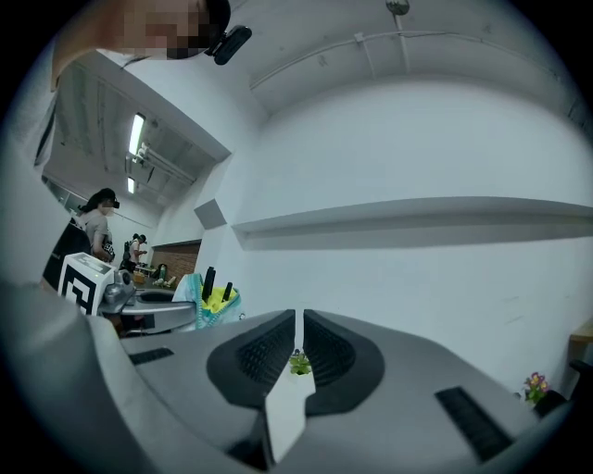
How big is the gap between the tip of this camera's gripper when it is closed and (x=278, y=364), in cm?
4.5

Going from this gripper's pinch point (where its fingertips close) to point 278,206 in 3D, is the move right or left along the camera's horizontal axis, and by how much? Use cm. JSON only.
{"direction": "left", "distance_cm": 11.7}

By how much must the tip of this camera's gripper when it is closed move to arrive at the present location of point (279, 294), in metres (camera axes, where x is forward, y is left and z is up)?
(0.707, 0.112, -0.289)

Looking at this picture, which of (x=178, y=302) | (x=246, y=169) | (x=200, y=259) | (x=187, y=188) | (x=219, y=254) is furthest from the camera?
(x=187, y=188)

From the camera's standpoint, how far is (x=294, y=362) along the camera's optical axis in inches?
15.89

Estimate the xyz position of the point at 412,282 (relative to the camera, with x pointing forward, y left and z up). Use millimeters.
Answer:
(509, -509, -197)

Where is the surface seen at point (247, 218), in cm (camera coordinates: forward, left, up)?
(94.8, 36.0, 14.6)

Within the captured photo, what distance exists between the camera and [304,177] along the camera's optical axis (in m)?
0.814

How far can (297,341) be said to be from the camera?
0.666 m

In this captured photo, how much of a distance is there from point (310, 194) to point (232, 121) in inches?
51.32

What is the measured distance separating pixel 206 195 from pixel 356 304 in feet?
4.466

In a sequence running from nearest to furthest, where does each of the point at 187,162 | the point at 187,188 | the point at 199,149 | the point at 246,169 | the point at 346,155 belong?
the point at 346,155 → the point at 246,169 → the point at 199,149 → the point at 187,162 → the point at 187,188

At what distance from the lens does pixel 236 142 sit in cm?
118.9

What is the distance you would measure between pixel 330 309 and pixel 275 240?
57.2cm

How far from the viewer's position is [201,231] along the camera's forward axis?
1439 millimetres

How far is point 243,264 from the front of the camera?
105.5 cm

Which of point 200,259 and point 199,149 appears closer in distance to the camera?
point 200,259

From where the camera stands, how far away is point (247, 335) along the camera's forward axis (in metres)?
0.066

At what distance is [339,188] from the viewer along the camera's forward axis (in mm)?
665

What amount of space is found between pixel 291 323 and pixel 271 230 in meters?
0.960

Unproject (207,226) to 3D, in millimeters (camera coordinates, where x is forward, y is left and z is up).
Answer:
(1174, 861, 116)

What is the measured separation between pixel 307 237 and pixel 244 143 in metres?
1.264

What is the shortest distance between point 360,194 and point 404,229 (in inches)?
11.24

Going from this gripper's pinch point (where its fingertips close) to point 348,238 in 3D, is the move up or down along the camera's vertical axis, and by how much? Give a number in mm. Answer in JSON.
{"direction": "up", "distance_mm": 55}

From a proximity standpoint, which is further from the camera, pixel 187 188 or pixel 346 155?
pixel 187 188

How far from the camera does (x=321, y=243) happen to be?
0.794 metres
